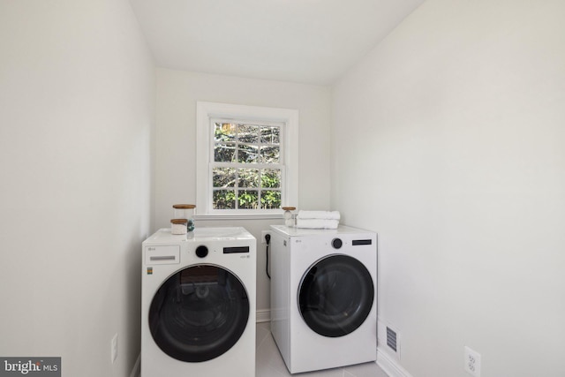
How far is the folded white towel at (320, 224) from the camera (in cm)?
234.0
